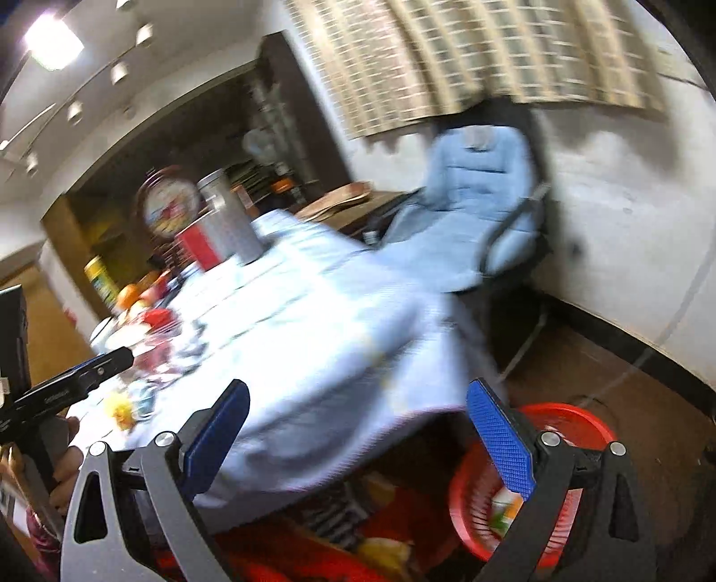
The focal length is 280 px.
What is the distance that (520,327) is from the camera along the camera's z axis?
1025mm

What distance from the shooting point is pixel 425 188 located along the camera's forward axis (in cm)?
96.2

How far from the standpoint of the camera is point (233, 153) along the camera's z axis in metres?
3.820

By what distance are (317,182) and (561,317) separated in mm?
1775

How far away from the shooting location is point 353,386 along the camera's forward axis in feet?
0.640

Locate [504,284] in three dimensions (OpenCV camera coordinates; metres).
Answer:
(0.387, -0.056, 0.668)

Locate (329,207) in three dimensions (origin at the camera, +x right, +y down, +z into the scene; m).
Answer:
(-0.183, -0.579, 1.559)

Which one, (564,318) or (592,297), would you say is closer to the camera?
(592,297)

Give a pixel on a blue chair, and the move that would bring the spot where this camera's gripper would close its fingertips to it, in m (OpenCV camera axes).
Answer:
[475, 202], offset (0.408, -0.404, 0.741)

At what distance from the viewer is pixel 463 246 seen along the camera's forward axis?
0.808m

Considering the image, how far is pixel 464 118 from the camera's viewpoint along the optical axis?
2.423ft

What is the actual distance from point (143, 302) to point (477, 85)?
117.3 cm

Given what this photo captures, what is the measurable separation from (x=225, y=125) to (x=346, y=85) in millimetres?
3759

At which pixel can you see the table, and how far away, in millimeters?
[321,358], 206 millimeters

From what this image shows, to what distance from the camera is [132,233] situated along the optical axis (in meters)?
2.632

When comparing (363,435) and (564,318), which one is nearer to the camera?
(363,435)

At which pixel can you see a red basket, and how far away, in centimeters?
(577,421), 23.8 centimeters

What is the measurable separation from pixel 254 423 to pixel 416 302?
0.156 m

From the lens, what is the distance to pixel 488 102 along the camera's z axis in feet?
2.041

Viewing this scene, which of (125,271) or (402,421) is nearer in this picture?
(402,421)
